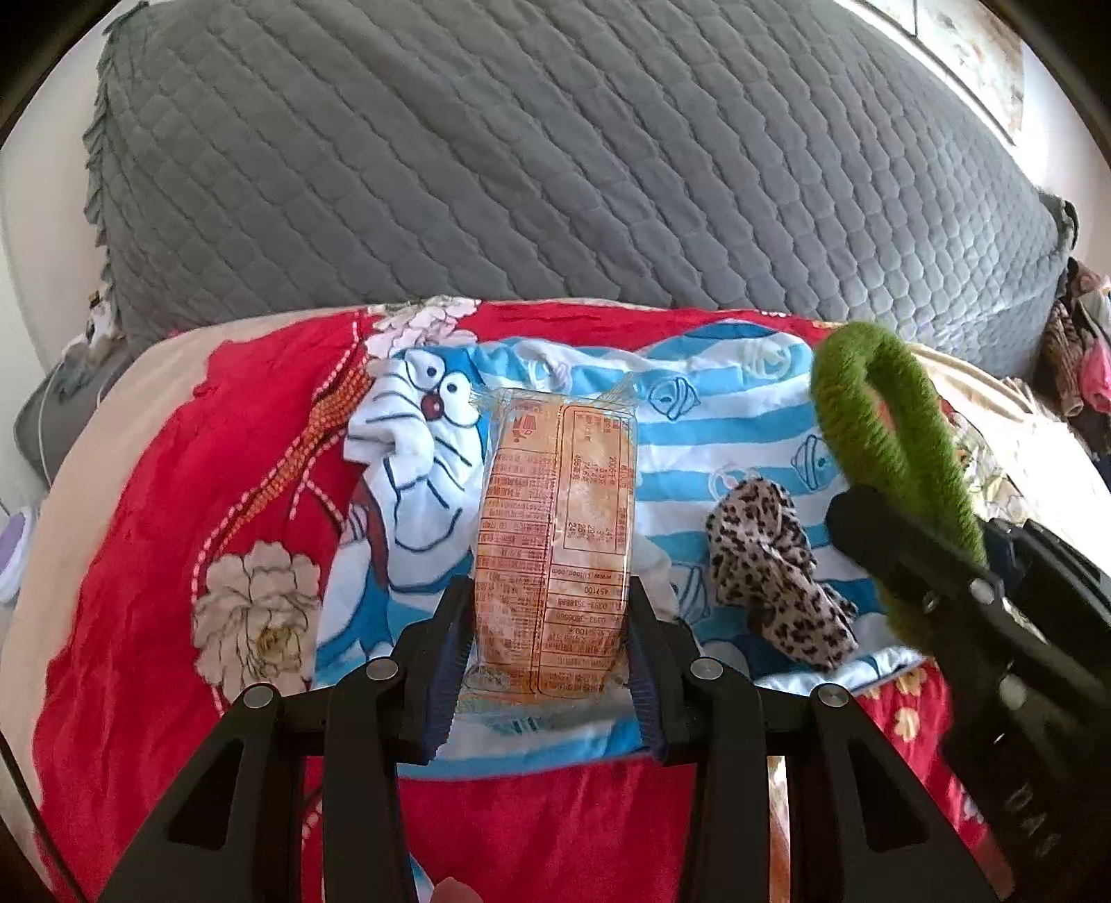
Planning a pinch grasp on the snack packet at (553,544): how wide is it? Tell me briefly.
Something like 37 millimeters.
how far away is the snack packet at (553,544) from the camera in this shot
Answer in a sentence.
It's about 100 millimeters away.
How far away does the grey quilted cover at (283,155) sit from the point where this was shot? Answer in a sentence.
It's roughly 299 millimeters from the lens.
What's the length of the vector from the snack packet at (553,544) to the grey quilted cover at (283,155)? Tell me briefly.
Roughly 508 millimeters in a straight line.
